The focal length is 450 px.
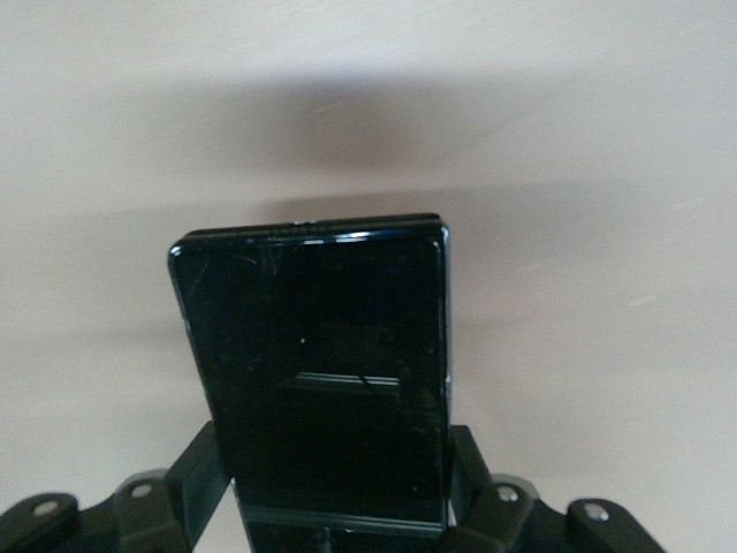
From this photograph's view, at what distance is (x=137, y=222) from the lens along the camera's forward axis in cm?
17.7

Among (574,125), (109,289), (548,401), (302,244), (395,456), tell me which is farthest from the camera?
(548,401)

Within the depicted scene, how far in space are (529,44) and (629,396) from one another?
0.167 meters

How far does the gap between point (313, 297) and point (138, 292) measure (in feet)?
0.363

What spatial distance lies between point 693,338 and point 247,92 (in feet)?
0.710

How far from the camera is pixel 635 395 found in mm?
214

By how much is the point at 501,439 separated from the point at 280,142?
0.176 metres

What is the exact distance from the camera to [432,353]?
0.122 metres

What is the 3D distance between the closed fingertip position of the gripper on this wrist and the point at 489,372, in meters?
0.081

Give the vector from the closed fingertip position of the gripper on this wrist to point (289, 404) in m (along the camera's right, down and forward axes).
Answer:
(-0.013, -0.022, -0.032)

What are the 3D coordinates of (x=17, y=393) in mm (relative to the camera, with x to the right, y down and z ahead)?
(-169, 55, 211)

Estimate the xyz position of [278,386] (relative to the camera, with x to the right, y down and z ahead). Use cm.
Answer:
(-2.7, 3.1, 12.9)

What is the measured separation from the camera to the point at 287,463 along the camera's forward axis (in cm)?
14.0

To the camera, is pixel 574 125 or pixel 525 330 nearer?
pixel 574 125

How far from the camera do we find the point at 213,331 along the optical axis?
12.4cm

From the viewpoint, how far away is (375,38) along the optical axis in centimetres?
15.0

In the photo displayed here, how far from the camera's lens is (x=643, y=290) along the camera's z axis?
0.191m

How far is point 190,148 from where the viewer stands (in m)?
0.165

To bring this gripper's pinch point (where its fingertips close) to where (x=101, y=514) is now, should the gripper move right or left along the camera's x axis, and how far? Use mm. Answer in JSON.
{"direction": "left", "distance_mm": 55}

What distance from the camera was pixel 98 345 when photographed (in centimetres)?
20.0

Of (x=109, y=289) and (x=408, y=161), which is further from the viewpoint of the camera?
(x=109, y=289)

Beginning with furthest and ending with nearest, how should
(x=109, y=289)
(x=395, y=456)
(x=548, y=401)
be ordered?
(x=548, y=401) > (x=109, y=289) > (x=395, y=456)

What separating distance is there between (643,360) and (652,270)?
46 mm

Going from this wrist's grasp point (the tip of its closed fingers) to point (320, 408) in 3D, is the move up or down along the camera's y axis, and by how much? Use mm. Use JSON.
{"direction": "up", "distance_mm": 21}

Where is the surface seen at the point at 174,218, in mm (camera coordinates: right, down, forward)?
(-78, -24, 176)

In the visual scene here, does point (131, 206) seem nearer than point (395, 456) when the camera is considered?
No

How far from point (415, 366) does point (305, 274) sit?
1.56 inches
